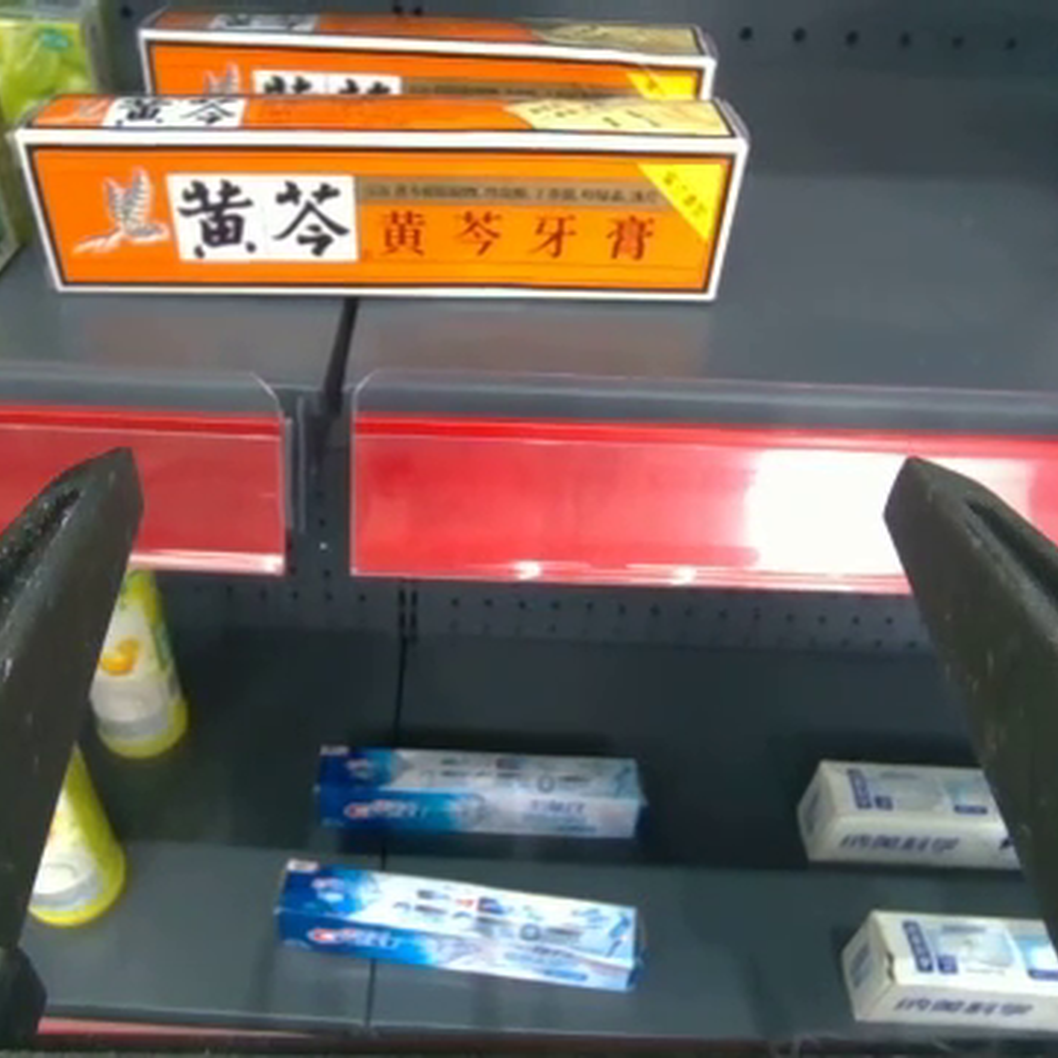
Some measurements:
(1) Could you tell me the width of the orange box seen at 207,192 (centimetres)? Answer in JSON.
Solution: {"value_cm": 5.1}
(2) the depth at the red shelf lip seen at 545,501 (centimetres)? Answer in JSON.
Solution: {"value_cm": 24.6}
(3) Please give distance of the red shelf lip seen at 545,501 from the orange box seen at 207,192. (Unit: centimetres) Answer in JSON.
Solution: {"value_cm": 12.3}
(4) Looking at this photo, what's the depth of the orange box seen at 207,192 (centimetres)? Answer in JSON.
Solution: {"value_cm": 25.6}
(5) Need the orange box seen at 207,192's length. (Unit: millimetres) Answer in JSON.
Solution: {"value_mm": 189}
